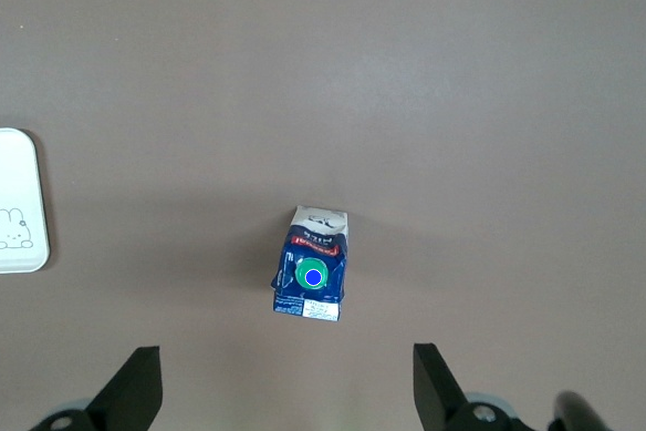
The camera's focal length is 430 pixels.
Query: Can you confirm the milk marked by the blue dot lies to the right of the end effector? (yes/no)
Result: yes
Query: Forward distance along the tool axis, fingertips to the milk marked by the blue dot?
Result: 10.9 in
